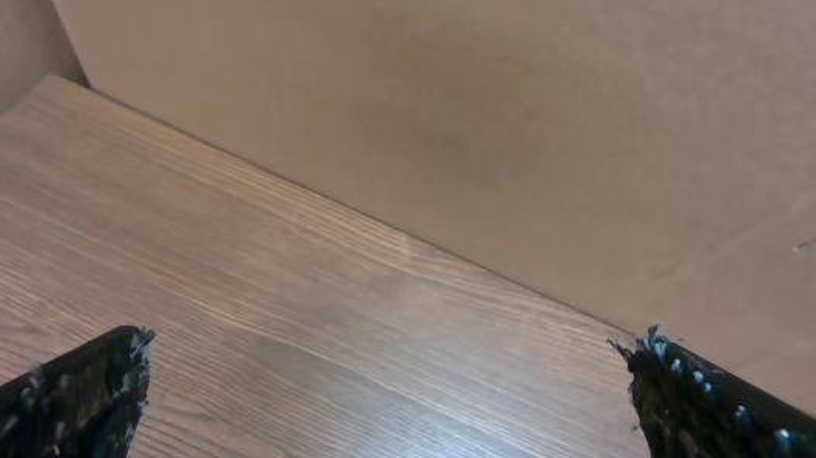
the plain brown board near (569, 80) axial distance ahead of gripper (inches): 11
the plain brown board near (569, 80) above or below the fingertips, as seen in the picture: above
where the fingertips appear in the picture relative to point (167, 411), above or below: above
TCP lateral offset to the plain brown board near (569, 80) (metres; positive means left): -0.12
